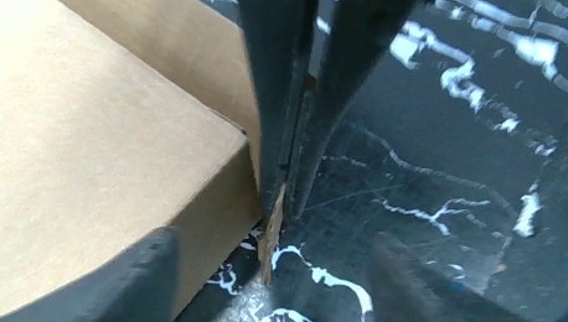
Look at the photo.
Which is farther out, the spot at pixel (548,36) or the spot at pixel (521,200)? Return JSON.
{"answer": "spot at pixel (548,36)"}
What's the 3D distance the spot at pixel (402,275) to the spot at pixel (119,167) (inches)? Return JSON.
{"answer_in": 3.5}
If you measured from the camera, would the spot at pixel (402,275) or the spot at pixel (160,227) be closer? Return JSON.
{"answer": "spot at pixel (402,275)"}
